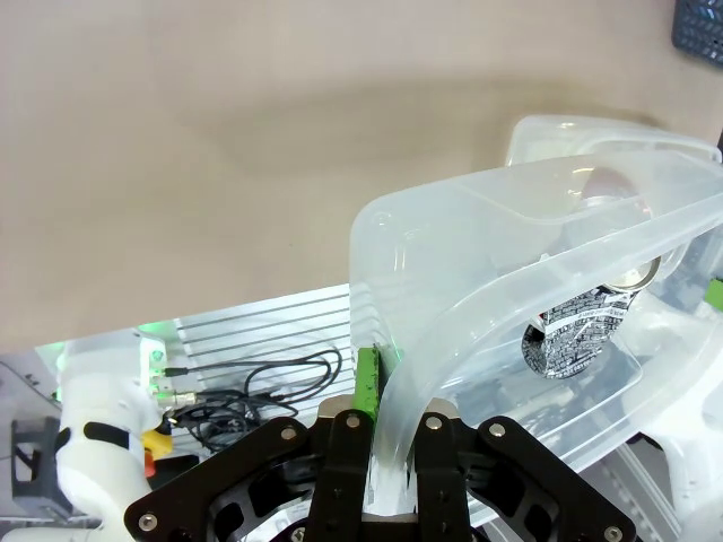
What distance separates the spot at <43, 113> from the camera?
Around 215 mm.
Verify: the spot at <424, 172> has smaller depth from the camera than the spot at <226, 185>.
nope
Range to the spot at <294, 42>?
Depth: 272 mm.
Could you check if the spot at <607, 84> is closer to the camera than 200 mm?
nope
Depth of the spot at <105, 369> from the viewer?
The camera is 458 mm from the spot at <105, 369>.
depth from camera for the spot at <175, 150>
Roughly 283 mm.
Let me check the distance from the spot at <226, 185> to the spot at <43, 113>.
162 mm or so.
